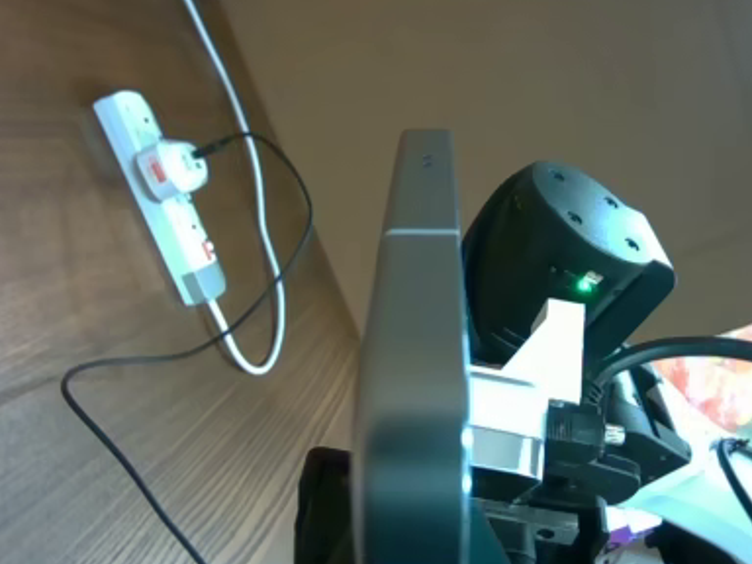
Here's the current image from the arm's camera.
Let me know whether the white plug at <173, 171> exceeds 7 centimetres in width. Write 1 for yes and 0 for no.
0
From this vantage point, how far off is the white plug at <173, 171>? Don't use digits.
fifty-six centimetres
